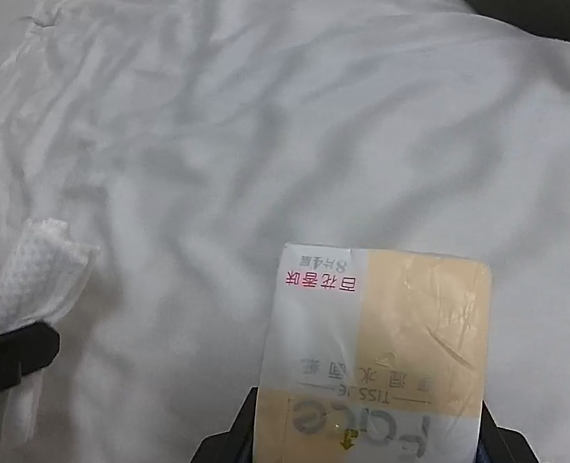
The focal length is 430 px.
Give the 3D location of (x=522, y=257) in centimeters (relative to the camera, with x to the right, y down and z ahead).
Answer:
(8.7, 0.8, 14.0)

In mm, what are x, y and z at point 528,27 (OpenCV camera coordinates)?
(132, -124, 195)

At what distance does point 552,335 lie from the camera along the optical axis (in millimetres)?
122

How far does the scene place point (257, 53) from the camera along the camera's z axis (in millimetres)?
222

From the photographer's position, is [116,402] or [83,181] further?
[83,181]

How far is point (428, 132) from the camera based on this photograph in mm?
176

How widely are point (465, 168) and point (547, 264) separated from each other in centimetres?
5.3

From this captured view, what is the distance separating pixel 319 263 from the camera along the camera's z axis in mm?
92

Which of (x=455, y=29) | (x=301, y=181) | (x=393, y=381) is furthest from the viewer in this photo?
(x=455, y=29)

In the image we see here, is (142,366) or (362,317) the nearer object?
(362,317)

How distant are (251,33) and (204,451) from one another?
0.225 m

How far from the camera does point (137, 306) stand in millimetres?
152

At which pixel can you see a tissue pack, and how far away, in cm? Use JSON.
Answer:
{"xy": [374, 388], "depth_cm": 7.9}

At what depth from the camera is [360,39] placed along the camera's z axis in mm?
218

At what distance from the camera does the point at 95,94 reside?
0.780 feet

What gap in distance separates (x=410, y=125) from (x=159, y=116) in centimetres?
12.5

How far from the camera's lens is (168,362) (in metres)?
0.139

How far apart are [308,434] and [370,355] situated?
0.068 feet
